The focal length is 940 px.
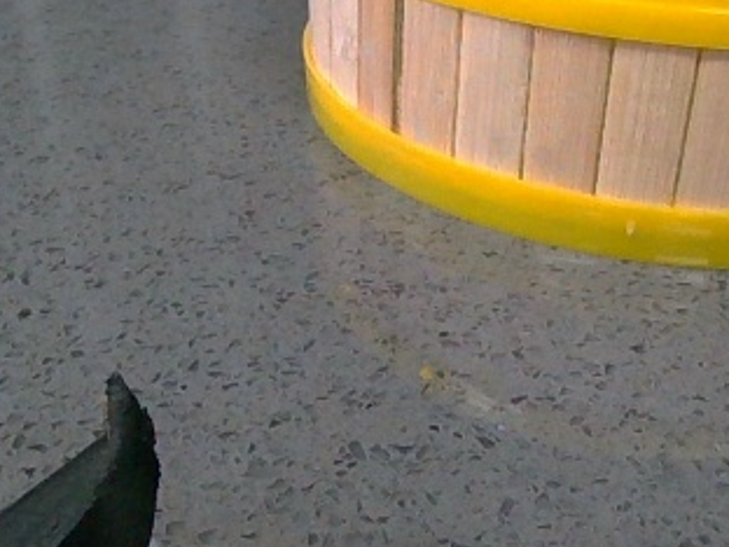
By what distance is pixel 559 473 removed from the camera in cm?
15.9

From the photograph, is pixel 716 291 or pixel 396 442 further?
pixel 716 291

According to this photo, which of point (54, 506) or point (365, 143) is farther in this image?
point (365, 143)

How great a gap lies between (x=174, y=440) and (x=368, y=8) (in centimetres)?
11.5

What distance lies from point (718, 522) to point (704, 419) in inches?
0.97

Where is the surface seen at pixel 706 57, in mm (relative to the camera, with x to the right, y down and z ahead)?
(70, -44, 184)

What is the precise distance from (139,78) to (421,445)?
190 mm

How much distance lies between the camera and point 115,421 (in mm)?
96

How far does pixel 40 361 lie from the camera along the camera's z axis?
0.614 ft

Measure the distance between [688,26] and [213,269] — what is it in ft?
0.375

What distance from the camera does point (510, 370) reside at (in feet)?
0.596

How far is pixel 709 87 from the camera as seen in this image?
188mm

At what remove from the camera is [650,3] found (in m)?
0.181

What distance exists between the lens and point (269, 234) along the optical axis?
0.226 metres

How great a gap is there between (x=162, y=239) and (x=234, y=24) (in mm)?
154

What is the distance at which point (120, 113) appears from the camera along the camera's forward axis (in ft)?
0.938

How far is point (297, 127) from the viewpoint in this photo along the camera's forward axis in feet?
0.906

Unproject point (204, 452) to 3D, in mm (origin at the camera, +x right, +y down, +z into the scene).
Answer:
(-27, 31, 166)

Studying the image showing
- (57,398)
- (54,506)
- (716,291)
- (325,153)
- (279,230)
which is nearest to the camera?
(54,506)

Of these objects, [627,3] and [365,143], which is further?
[365,143]

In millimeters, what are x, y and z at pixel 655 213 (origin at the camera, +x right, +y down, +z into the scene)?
(66, -13, 205)

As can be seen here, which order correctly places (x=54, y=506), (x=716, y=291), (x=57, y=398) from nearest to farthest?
1. (x=54, y=506)
2. (x=57, y=398)
3. (x=716, y=291)

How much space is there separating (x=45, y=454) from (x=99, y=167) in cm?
10.9
